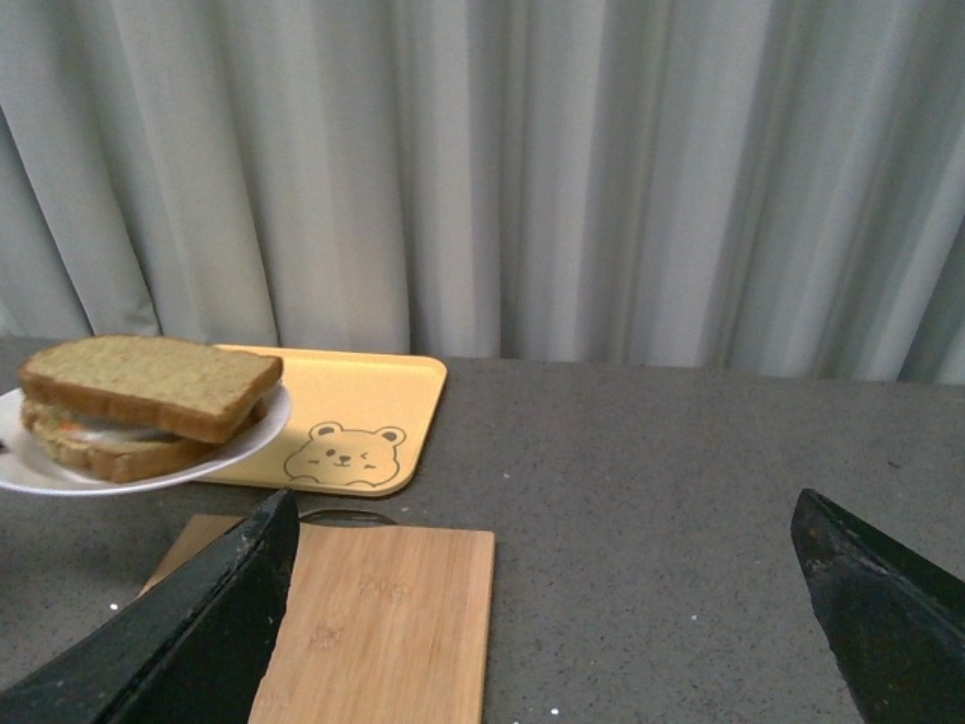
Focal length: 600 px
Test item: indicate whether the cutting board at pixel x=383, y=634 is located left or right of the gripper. Left
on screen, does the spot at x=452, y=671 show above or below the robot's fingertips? Below
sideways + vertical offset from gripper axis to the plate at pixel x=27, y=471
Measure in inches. Left by 11.6 in; down by 6.8 in
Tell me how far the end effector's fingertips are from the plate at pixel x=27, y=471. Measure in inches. 15.9 in
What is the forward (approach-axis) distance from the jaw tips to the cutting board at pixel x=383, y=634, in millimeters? 166 mm
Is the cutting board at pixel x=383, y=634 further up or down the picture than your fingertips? Down
